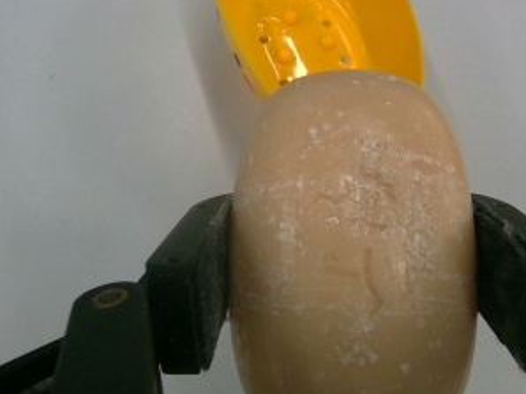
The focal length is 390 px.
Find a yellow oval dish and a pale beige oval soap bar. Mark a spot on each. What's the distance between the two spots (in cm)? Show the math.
Yellow oval dish: at (300, 32), depth ~ 18.9 cm
Pale beige oval soap bar: at (352, 303), depth ~ 7.0 cm
Offset across the image ~ 10.3 cm
Depth offset = 18.9 - 7.0 = 11.9 cm
Total distance = sqrt(offset across the image**2 + depth offset**2) = sqrt(10.3**2 + 11.9**2) = 15.7 cm
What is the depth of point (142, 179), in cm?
17.4
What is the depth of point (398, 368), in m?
0.069
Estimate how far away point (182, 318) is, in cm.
6.6
